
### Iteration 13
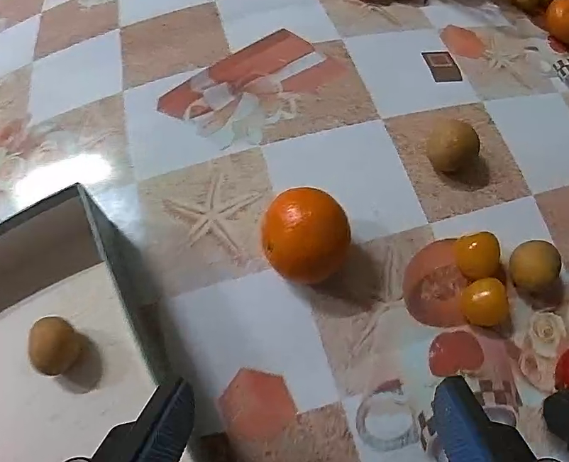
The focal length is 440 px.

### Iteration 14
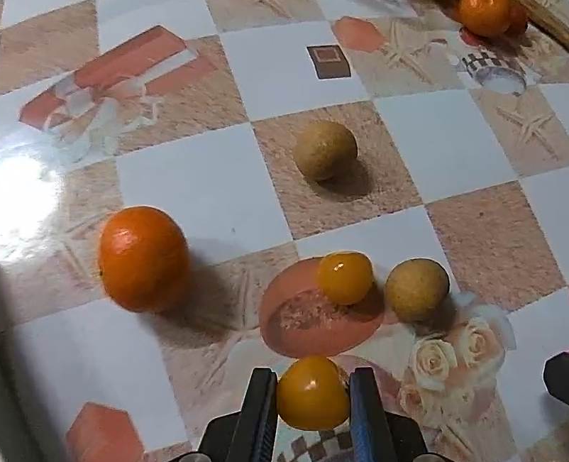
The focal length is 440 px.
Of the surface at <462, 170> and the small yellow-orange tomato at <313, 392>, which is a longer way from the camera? The surface at <462, 170> is further away.
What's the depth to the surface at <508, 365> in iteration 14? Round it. The depth is 7 inches.
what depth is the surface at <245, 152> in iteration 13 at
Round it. The surface at <245, 152> in iteration 13 sits about 9 inches away.
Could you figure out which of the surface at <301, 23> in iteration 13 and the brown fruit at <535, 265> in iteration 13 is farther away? My answer is the surface at <301, 23> in iteration 13.
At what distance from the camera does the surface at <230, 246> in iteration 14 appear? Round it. I'd say 7 inches.
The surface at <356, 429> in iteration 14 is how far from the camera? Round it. 4 inches or so.
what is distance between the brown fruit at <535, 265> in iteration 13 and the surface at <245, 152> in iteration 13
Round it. Roughly 6 inches.
